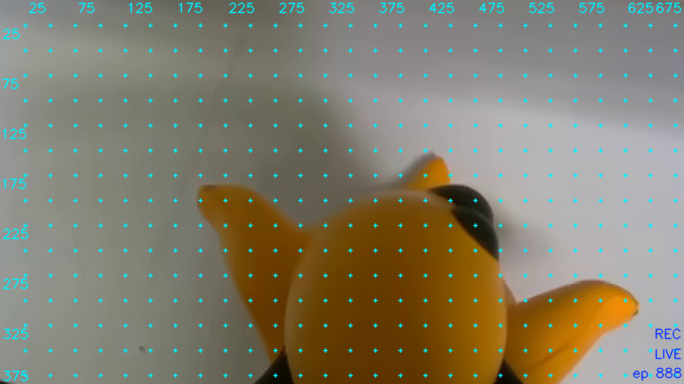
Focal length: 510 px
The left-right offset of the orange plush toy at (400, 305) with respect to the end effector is 7 mm to the right.
